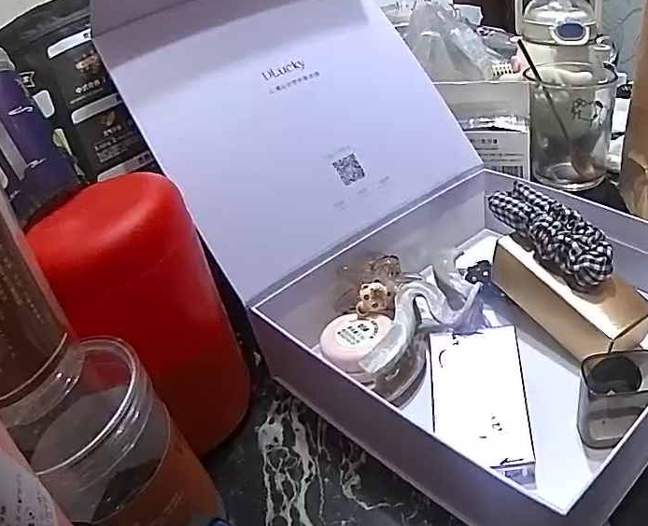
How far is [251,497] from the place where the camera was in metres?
0.298

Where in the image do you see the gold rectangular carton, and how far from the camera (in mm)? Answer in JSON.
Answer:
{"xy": [574, 305], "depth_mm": 304}

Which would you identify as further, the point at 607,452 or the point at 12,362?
the point at 607,452

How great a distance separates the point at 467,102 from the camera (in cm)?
48.6

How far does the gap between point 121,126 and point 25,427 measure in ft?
0.759

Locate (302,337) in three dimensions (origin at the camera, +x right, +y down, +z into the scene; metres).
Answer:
(-0.015, 0.047, 0.371)

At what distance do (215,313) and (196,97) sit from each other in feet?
0.488

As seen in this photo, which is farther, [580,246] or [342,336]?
[342,336]

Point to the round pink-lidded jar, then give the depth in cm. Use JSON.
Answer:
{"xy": [355, 338], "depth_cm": 34.9}

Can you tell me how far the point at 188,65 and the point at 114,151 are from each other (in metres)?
0.075

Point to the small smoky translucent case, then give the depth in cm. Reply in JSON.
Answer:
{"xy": [621, 394], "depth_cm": 27.0}

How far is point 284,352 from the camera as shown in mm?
333

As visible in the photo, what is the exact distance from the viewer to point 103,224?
0.269m

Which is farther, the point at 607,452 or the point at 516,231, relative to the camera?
the point at 516,231

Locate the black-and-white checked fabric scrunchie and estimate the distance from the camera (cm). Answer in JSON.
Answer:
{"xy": [556, 235], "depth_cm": 31.1}

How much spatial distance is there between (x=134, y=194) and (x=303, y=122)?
143 mm

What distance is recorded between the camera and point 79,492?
207 mm

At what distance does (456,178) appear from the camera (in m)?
0.425

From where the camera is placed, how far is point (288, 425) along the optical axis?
0.336 meters

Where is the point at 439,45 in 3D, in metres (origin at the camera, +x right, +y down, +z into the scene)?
(0.101, -0.214, 0.521)

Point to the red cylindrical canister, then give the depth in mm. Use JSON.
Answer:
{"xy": [135, 305], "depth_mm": 271}

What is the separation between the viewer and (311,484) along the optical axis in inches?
11.68
